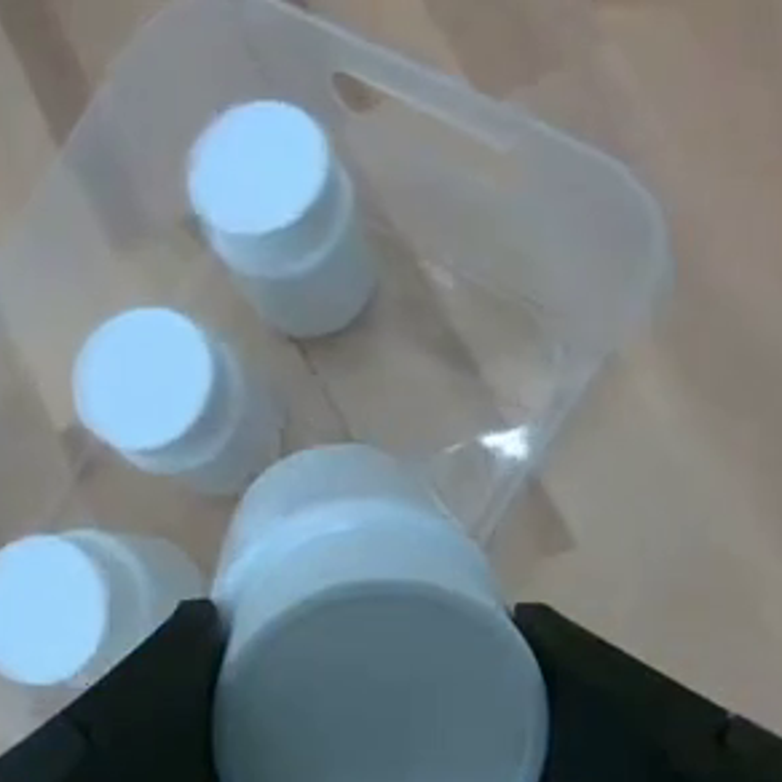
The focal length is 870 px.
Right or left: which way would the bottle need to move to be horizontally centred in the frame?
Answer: Right.
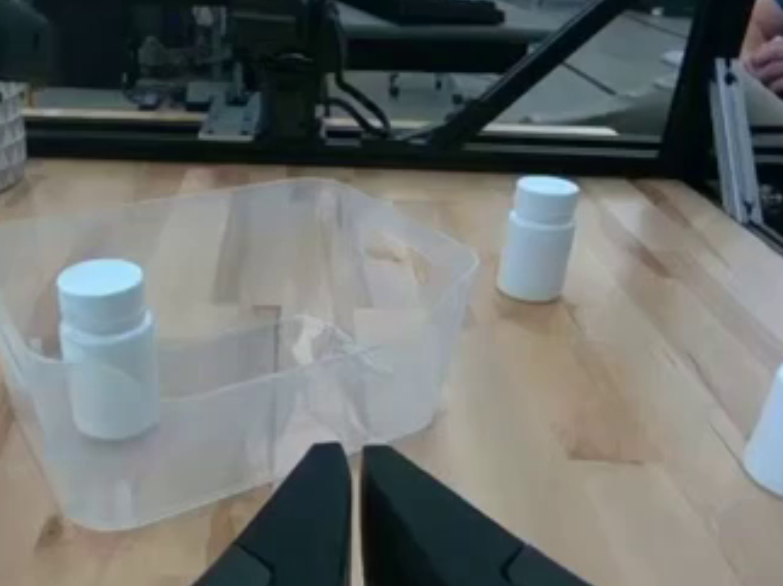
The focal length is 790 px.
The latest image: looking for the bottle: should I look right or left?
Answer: Right.
